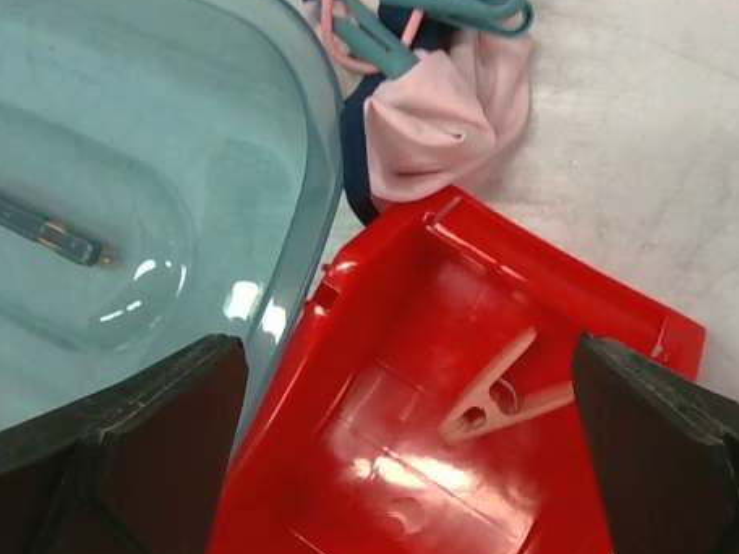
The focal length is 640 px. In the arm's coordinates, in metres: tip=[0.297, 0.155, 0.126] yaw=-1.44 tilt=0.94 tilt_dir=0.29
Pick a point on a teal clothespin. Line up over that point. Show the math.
Teal clothespin: at (482, 0)
Where the gripper would land: (464, 322)
Gap right in the picture ≈ 0.013 m
Gap up in the picture ≈ 0.120 m
Picture right, in the arm's axes = (cos(yaw), sin(yaw)) = (cos(-1.44), sin(-1.44)) = (0.130, -0.991)
Picture up, in the arm's axes = (-sin(yaw), cos(yaw)) = (0.991, 0.130)
Move = gap right × picture right + gap up × picture up = 0.013 × (0.130, -0.991) + 0.120 × (0.991, 0.130) = (0.121, 0.003) m
Target = tip + move = (0.297, 0.155) + (0.121, 0.003) = (0.418, 0.158) m
Length of the move = √(0.121² + 0.003²) = 0.121 m
Lined up before moving (within 0.02 m)? 0.121 ≥ 0.02, so no
